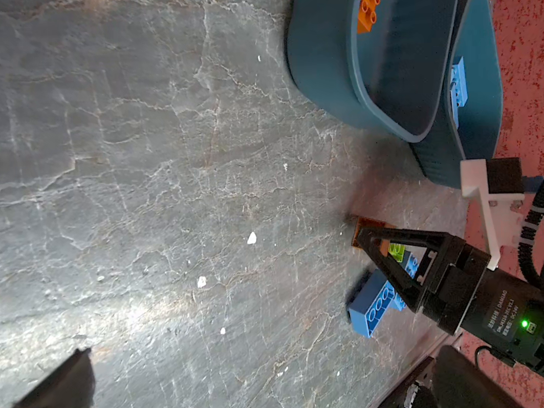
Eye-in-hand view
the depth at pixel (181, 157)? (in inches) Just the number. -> 8.0
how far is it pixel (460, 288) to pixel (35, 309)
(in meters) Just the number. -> 0.281
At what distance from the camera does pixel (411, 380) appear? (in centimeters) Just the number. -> 55.2
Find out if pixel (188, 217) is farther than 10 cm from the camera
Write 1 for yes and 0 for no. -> 1
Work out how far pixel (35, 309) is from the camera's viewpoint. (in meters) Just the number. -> 0.161
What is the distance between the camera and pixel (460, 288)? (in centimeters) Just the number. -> 27.8
